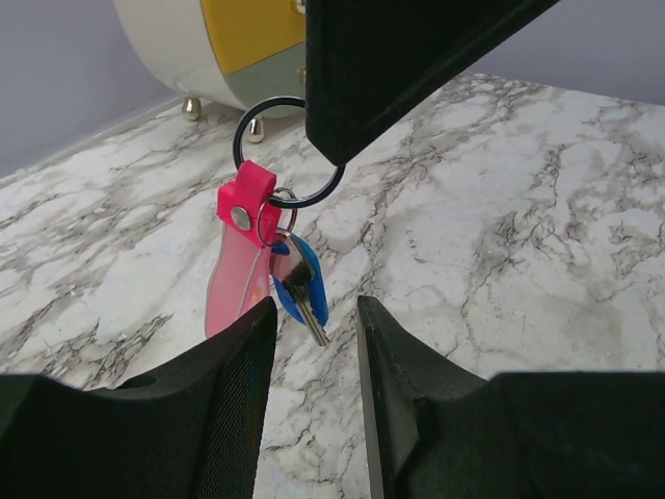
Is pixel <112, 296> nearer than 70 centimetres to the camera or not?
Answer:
Yes
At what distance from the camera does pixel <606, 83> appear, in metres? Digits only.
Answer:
0.544
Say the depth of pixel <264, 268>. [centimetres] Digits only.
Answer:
14.2
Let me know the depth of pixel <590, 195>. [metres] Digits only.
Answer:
0.380
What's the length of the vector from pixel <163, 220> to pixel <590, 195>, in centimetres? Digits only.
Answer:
41.0
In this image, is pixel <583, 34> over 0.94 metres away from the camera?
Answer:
No
